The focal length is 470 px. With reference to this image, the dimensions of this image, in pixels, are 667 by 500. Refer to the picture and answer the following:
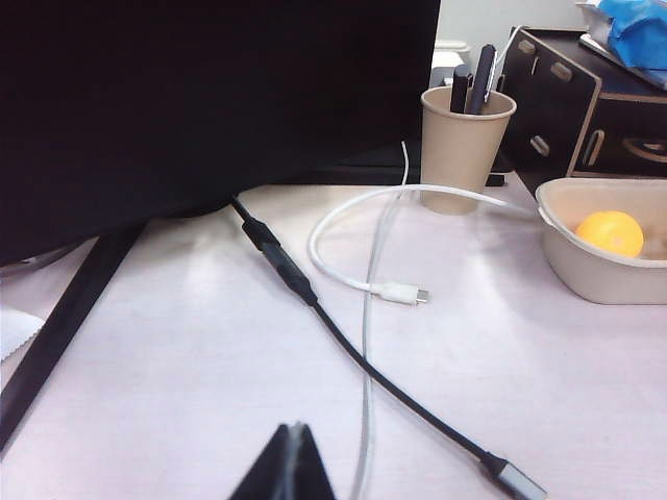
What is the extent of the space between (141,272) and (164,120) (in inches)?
4.50

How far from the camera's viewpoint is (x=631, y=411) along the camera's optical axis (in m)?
0.255

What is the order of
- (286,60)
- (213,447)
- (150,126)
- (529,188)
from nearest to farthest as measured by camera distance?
(213,447)
(150,126)
(286,60)
(529,188)

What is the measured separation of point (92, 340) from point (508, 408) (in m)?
0.244

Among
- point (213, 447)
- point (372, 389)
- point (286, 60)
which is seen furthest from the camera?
point (286, 60)

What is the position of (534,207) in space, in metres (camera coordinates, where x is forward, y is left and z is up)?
(0.433, -0.175, 0.040)

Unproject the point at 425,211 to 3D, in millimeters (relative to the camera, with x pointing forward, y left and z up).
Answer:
(422, -74, 35)

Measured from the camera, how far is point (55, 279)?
1.086 feet

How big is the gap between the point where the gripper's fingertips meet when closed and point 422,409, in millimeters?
167

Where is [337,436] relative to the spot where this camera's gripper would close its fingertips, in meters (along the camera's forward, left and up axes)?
(0.143, -0.007, -0.055)

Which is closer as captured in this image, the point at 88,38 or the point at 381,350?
the point at 88,38

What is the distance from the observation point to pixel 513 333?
0.301 metres

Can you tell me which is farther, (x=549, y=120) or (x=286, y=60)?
(x=549, y=120)

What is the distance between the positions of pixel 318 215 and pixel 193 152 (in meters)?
0.131

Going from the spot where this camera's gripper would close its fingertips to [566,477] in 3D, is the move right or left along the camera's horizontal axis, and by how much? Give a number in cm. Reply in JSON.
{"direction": "right", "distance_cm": 11.5}

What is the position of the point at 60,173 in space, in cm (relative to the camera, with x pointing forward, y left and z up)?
(26.8, 15.9, 4.4)

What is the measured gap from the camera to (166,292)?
1.062ft

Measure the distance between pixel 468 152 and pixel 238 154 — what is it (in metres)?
0.180

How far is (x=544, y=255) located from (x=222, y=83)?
10.55 inches

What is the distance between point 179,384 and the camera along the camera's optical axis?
0.262 meters

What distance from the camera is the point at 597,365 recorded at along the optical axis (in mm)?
281

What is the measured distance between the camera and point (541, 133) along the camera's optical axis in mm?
434

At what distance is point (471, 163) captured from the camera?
1.262 feet

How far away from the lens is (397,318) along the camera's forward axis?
0.309m

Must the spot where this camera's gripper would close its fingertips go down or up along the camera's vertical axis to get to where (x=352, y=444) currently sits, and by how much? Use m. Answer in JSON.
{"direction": "down", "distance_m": 0.058}

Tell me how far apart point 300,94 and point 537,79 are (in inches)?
9.55

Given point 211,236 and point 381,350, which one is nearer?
point 381,350
